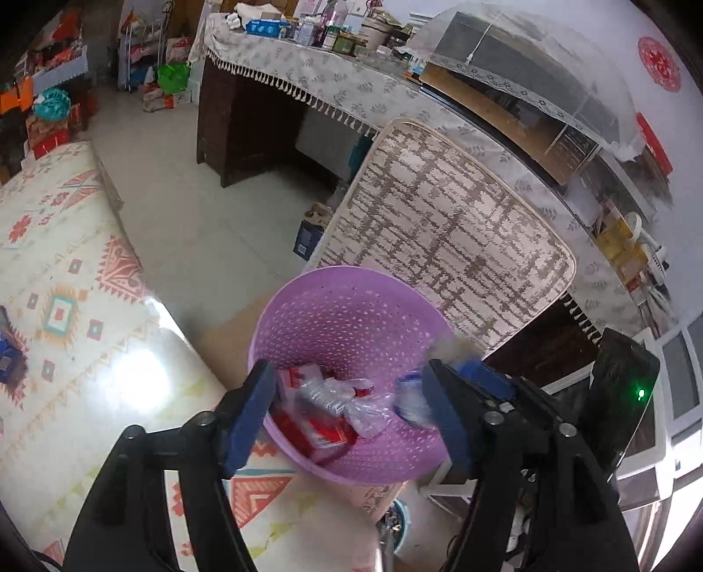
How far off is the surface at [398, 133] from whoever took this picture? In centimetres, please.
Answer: 38.3
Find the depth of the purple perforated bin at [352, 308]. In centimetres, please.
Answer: 31.4
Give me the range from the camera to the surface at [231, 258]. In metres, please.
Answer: 1.127
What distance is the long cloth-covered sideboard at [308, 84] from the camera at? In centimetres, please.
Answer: 69.5
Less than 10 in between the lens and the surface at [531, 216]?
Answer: no
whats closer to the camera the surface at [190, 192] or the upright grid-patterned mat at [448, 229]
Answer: upright grid-patterned mat at [448, 229]
